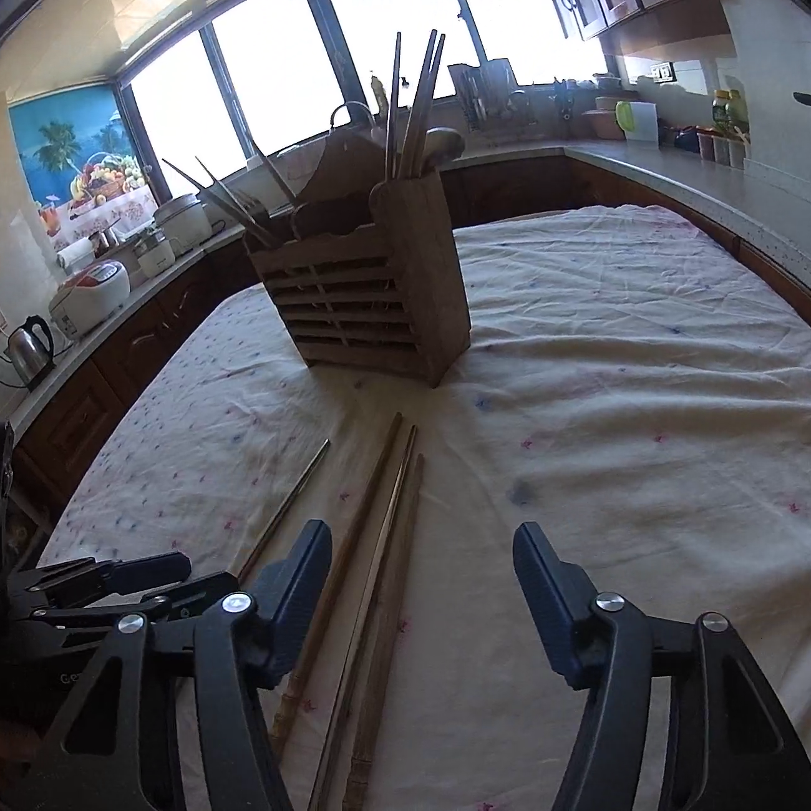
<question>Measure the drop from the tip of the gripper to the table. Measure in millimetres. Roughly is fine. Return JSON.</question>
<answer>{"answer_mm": 45}</answer>
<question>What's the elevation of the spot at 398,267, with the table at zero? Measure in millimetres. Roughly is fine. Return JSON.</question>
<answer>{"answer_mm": 86}</answer>
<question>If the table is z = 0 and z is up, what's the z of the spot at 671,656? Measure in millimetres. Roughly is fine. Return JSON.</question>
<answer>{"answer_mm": 70}</answer>
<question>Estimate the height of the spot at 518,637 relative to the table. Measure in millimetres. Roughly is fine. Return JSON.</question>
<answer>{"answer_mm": 0}</answer>
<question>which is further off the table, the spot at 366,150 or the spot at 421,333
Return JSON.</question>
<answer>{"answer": "spot at 366,150"}</answer>
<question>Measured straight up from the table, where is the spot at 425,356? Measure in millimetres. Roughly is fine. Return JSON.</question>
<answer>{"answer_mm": 22}</answer>
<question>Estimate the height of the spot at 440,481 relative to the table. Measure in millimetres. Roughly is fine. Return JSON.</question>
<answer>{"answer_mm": 0}</answer>
